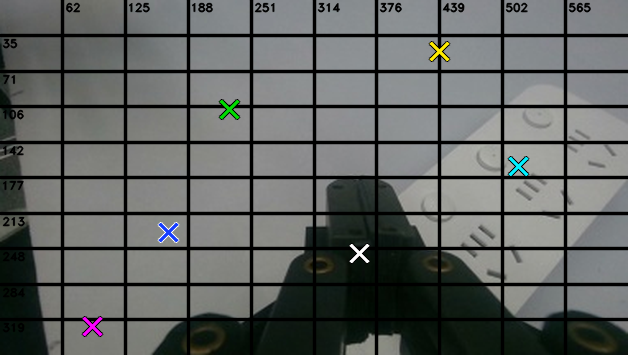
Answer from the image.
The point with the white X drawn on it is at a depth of 7.6 cm.
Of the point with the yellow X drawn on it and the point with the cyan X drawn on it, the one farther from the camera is the point with the yellow X drawn on it.
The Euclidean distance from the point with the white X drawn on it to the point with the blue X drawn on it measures 15.0 cm.
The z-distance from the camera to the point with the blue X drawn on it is 19.6 cm.
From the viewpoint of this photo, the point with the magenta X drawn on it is 16.9 cm away.
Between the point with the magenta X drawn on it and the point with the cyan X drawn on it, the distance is 21.9 cm.
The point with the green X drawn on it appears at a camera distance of 24.6 cm.
